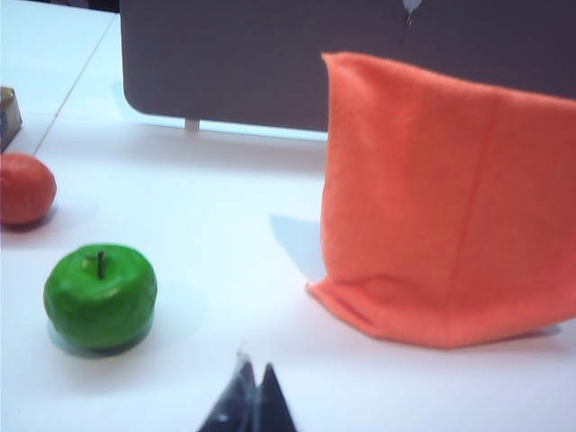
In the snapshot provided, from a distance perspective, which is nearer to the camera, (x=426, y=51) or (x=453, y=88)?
(x=453, y=88)

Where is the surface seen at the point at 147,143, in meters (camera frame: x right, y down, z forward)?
(-0.223, -0.111, 0.615)

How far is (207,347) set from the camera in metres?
0.347

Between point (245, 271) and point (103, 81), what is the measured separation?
56.1 centimetres

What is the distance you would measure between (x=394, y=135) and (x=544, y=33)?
534 millimetres

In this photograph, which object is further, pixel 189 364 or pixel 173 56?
pixel 173 56

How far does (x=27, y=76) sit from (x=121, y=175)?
14.77 inches

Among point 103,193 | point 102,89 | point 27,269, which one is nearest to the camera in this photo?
point 27,269

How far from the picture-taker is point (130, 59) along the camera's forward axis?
59.0 cm

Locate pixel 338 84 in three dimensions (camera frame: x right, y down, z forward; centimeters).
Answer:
(3.5, -10.9, 33.6)

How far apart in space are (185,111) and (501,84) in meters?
0.557

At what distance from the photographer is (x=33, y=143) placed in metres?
0.556

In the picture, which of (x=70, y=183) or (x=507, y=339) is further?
(x=70, y=183)

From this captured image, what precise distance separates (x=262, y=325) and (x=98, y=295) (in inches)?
5.72

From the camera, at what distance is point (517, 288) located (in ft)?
1.349

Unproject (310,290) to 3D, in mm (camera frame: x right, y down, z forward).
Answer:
(16, 76, 421)

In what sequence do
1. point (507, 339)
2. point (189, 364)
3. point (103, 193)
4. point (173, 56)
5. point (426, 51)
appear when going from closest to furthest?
1. point (189, 364)
2. point (507, 339)
3. point (103, 193)
4. point (173, 56)
5. point (426, 51)

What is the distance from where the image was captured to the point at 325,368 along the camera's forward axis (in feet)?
1.158

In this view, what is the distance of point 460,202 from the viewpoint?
1.230 ft

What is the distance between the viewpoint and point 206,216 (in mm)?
497

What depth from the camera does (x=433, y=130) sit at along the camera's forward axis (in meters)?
0.353

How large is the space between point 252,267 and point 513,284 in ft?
0.871

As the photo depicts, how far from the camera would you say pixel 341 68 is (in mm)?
338
